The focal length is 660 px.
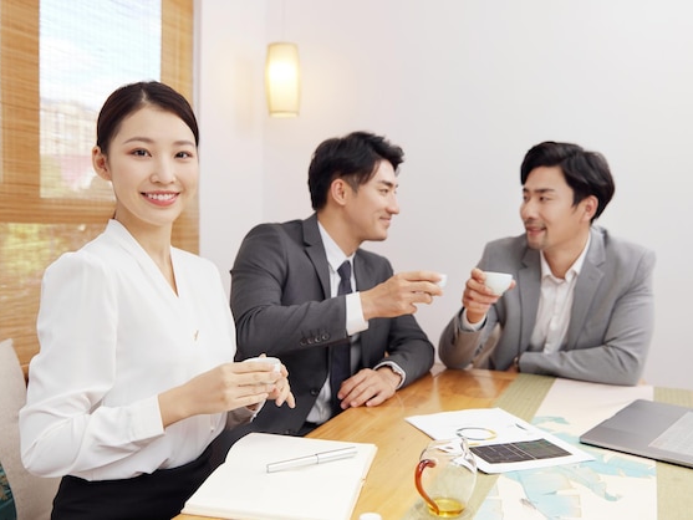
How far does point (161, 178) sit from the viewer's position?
49.7 inches

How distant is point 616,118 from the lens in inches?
111

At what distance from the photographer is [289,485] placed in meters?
1.07

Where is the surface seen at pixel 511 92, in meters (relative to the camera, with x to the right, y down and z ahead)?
(0.74, -0.75, 2.95)

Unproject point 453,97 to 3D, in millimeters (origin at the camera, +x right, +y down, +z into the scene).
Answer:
(496, -753, 3055)

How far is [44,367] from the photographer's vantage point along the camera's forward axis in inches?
43.5

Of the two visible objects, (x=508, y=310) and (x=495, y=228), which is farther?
(x=495, y=228)

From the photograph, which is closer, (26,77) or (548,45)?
(26,77)

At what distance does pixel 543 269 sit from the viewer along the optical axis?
2305 millimetres

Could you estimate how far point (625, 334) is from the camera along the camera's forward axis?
2.05m

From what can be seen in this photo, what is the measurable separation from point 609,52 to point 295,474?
7.93ft

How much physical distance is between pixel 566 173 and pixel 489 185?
0.73m

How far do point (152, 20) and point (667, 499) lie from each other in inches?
98.3

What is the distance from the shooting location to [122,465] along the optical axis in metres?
1.18

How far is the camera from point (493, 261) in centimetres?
235

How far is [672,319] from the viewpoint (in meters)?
2.79

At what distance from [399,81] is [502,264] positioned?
48.5 inches

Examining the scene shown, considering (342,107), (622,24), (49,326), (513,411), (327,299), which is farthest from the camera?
(342,107)

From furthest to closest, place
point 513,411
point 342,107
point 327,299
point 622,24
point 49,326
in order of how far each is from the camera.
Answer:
point 342,107, point 622,24, point 327,299, point 513,411, point 49,326

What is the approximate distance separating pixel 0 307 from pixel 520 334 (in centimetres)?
167

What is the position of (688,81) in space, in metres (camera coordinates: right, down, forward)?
(1.40, -0.73, 2.70)

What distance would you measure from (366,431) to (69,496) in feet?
2.02

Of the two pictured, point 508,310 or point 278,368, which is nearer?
point 278,368
